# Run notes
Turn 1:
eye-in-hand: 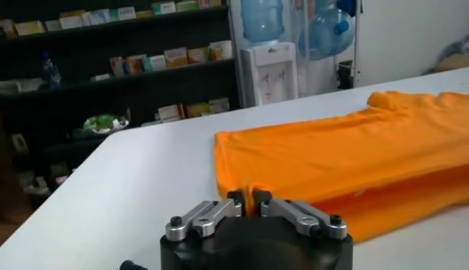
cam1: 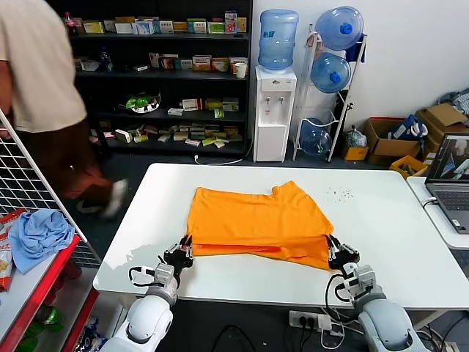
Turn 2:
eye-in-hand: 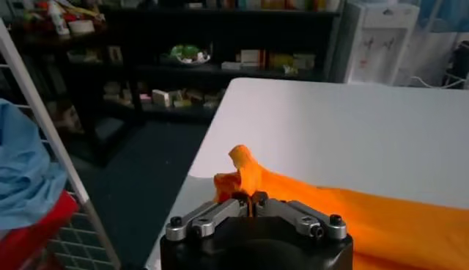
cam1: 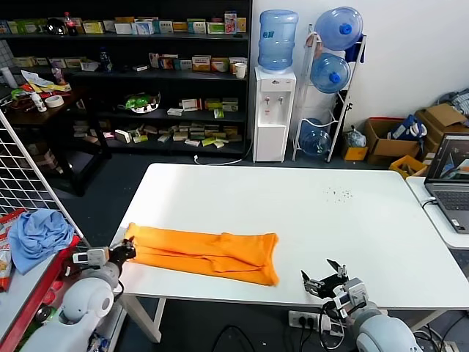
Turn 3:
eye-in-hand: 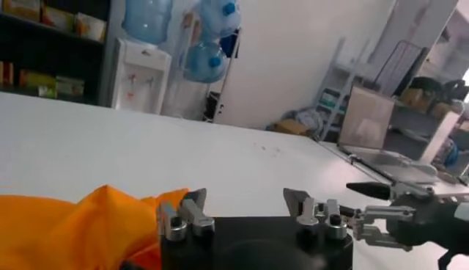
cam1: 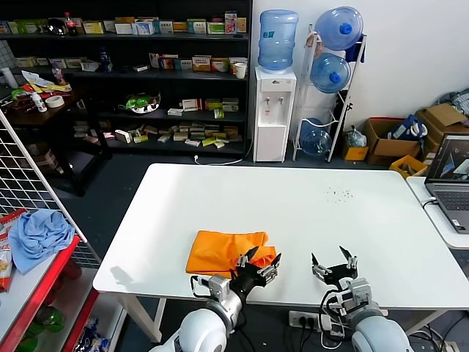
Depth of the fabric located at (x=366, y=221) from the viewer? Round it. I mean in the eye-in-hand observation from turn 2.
0.3 meters
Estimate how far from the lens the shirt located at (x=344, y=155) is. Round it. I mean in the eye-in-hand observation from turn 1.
0.3 meters
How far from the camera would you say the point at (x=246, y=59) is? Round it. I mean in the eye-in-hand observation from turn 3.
2.1 meters
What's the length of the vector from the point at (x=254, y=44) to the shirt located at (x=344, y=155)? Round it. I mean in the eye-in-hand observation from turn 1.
1.3 meters
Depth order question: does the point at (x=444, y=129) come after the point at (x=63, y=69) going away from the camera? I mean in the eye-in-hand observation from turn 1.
no
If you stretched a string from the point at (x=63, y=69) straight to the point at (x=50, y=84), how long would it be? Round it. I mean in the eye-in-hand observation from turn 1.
0.2 meters
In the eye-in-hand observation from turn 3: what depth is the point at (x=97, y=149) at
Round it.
0.4 meters
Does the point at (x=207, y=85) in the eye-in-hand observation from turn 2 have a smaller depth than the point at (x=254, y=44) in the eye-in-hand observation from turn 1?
no
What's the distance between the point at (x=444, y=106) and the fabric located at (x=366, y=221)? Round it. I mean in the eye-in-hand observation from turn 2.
0.4 meters
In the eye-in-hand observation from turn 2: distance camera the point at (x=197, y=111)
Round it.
1.9 meters
